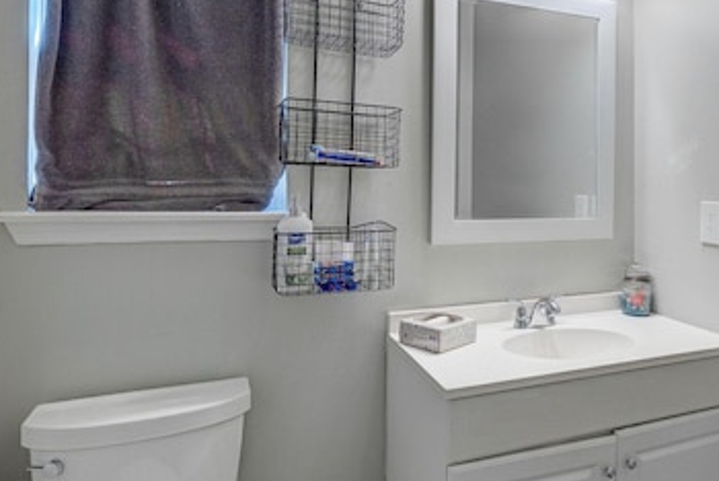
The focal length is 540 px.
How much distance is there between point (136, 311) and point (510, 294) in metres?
1.05

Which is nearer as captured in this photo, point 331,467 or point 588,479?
point 588,479

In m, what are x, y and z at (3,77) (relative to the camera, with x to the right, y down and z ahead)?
(-0.79, -0.38, 1.39)

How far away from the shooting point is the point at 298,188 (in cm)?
153

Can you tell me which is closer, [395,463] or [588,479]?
[588,479]

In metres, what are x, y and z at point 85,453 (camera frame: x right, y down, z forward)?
(-0.55, 0.43, 1.32)

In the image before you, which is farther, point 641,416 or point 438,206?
point 438,206

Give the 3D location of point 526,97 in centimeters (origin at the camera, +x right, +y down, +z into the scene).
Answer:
(55, -47, 167)

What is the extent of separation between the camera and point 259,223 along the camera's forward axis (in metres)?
1.50

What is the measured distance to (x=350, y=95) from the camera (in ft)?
5.01

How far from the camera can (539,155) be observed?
1.70 m

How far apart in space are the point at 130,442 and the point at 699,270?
1573 millimetres

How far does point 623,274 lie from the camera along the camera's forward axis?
181cm

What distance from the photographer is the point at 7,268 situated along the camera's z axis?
1423mm

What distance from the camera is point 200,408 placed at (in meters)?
1.38

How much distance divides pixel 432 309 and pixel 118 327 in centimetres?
81

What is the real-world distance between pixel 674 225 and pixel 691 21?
655 millimetres

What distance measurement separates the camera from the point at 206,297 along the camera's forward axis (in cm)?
152

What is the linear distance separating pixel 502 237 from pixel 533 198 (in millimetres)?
176

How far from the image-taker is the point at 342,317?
159 centimetres

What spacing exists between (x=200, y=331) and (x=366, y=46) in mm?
879
